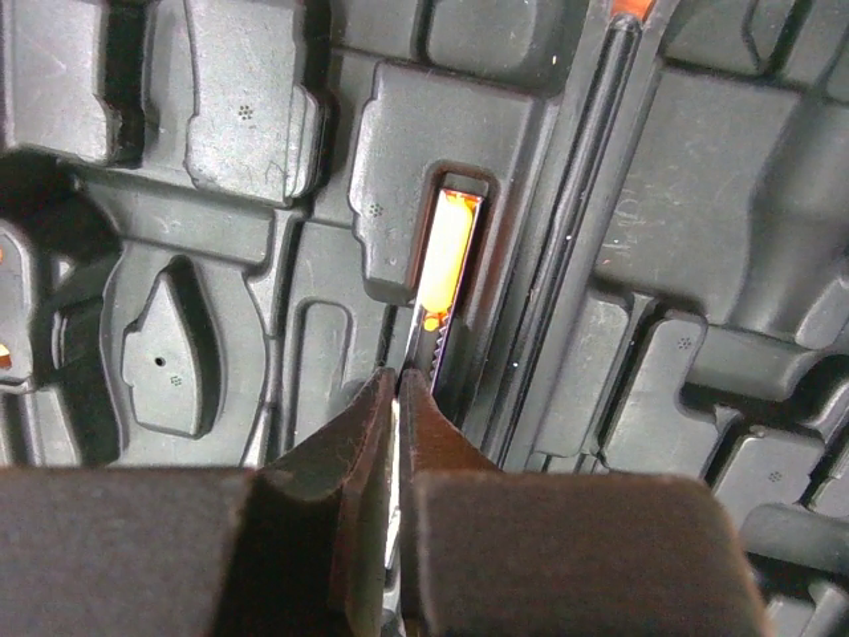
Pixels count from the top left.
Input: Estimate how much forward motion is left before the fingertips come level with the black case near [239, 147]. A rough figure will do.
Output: 3 centimetres.
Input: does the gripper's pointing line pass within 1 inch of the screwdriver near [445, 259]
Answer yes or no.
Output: no
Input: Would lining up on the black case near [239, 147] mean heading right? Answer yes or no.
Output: no
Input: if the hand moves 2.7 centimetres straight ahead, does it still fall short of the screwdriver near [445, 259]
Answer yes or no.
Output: no
